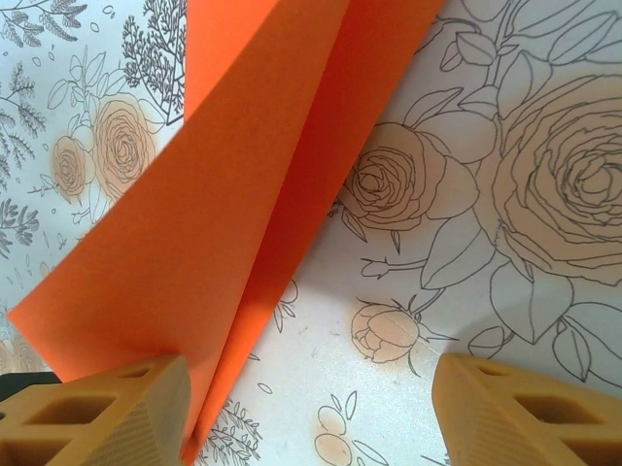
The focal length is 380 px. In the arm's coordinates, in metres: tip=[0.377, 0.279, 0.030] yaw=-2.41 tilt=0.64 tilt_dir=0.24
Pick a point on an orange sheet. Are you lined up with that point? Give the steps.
Orange sheet: at (195, 283)
Where the gripper would land if lowered straight down: (345, 346)
Gap right in the image ≈ -0.020 m
Gap up in the image ≈ 0.024 m
Image right, in the arm's axes = (cos(yaw), sin(yaw)) = (cos(-2.41), sin(-2.41)) = (-0.744, -0.668)
Image up, in the arm's axes = (-sin(yaw), cos(yaw)) = (0.668, -0.744)
Move = gap right × image right + gap up × image up = -0.020 × (-0.744, -0.668) + 0.024 × (0.668, -0.744) = (0.031, -0.004) m
Target = tip + move = (0.377, 0.279) + (0.031, -0.004) = (0.408, 0.275) m
Distance to move = √(0.031² + (-0.004)²) = 0.031 m
Lined up (within 0.02 m)? 0.031 ≥ 0.02, so no
